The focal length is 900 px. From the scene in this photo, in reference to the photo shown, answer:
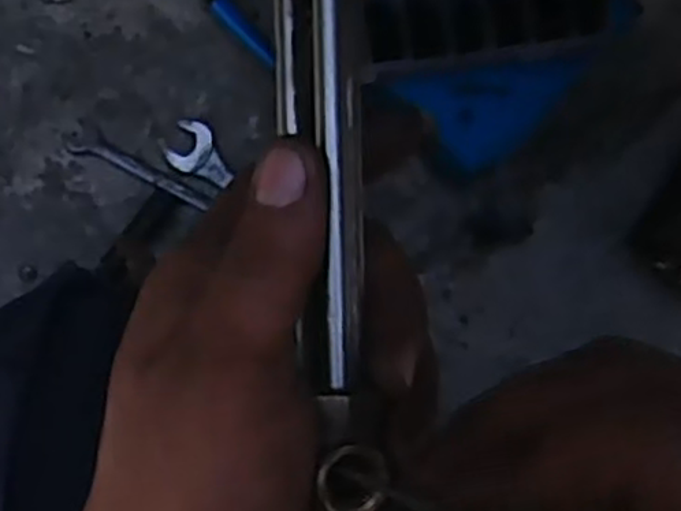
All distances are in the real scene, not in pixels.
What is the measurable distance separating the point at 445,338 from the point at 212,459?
452mm

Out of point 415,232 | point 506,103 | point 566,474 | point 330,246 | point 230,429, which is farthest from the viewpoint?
point 415,232

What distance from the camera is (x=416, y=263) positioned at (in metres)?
0.63

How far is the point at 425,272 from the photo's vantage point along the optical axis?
0.63 m

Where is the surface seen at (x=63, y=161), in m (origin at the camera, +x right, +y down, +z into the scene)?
(-0.190, -0.064, 0.607)

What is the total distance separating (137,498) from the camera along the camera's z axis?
7.76 inches

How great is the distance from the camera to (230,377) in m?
0.20

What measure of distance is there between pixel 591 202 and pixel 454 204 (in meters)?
0.11

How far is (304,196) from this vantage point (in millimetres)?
211

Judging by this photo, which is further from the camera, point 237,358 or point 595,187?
point 595,187

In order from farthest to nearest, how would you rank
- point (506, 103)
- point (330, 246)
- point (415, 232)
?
point (415, 232) > point (506, 103) > point (330, 246)

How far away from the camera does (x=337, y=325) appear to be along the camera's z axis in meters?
0.22

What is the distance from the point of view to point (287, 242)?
20.9 cm

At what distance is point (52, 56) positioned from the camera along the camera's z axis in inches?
23.29

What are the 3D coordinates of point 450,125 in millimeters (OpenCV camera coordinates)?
(64, -78, 555)

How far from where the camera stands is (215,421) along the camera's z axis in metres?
0.19

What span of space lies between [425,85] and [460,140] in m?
0.04

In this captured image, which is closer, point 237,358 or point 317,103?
point 237,358

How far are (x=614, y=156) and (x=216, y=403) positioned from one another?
524mm

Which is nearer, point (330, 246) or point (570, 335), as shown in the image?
point (330, 246)

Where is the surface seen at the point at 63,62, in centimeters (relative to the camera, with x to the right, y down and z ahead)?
(-18.6, -12.9, 59.4)

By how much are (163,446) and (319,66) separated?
98 mm
